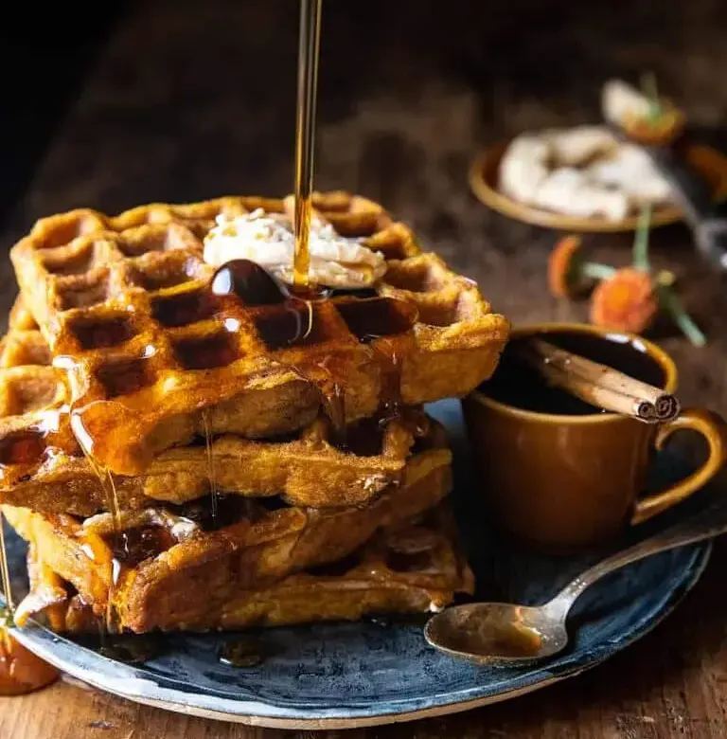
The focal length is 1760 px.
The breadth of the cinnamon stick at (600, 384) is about 1 cm.
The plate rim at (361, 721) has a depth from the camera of 44 cm.
